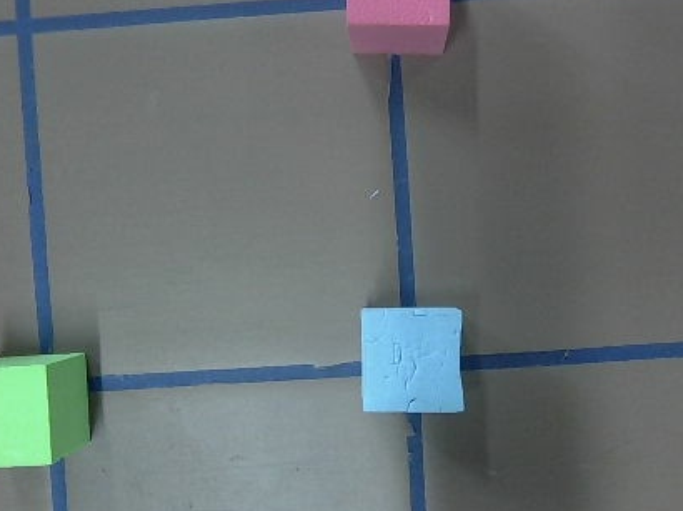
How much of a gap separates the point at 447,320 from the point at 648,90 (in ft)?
0.675

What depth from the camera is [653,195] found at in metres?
0.500

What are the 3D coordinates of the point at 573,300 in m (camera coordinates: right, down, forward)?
(0.152, 0.029, 0.501)

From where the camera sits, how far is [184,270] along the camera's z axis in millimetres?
515

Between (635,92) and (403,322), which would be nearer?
(403,322)

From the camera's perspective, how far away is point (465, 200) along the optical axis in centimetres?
50.6

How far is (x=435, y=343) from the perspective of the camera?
44.4 cm

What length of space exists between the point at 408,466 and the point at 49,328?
257 millimetres

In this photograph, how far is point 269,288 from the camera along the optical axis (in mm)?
512

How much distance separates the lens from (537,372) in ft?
1.642

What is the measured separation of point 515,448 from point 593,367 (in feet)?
0.243

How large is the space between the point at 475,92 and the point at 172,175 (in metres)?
0.205

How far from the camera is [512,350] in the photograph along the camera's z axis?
1.646 feet

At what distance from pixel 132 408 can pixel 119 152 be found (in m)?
0.171

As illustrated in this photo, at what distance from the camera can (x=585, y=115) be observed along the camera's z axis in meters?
0.503

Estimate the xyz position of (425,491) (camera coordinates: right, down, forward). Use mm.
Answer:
(56, 157, 502)

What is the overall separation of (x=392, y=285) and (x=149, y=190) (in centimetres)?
17.3

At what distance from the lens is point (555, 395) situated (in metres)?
0.499

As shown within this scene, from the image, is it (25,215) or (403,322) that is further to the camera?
(25,215)

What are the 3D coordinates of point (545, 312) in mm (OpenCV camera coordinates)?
(133, 37, 501)
